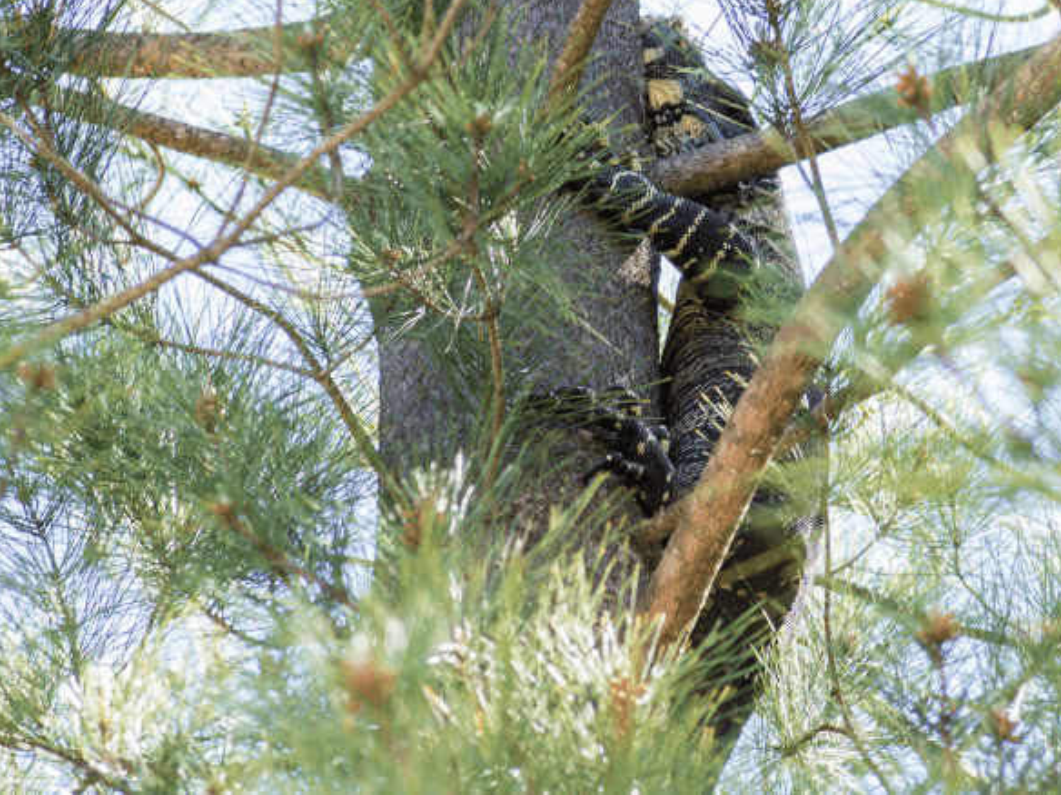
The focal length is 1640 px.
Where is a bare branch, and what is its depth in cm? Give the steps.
Location: (184, 137)
Endpoints: (35, 100), (326, 184)
Size in pixels = √((326 − 35)² + (184 − 100)²) = 303 px
True size ≈ 33.2 cm
Depth = focal length × true size ÷ size in pixels = 1640 × 33.2 ÷ 303 = 179.7 cm
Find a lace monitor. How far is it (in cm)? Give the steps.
Location: (707, 345)
Endpoints: (674, 24), (734, 732)
Size in pixels = √((734 − 674)² + (732 − 24)²) = 711 px
True size ≈ 90.0 cm
Depth = focal length × true size ÷ size in pixels = 1640 × 90.0 ÷ 711 = 207.6 cm
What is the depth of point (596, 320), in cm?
182.7
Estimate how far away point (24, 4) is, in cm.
142.7
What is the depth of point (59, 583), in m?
1.527
